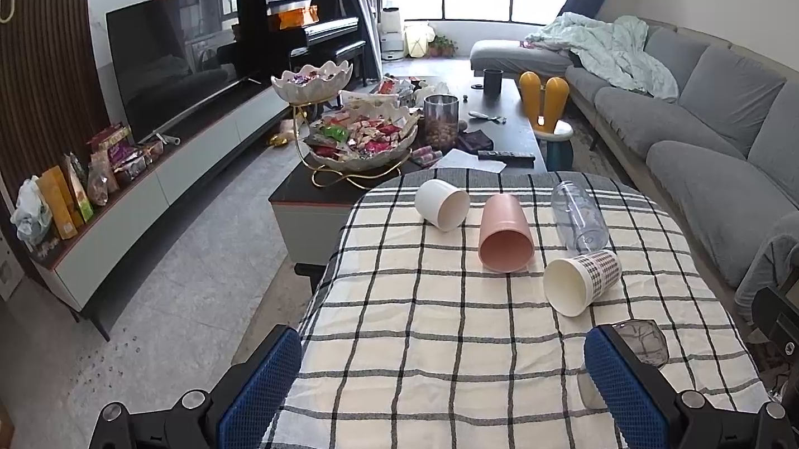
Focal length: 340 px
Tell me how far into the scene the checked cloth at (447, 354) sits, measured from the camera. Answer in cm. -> I'd say 36.8 centimeters.
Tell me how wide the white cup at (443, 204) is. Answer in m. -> My estimate is 0.089 meters.
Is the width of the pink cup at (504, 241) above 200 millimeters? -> no
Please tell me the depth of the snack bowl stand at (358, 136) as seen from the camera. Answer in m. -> Roughly 0.819 meters.
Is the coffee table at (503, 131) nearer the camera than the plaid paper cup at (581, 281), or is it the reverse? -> Looks like the plaid paper cup.
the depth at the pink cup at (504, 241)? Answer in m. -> Around 0.469 meters.
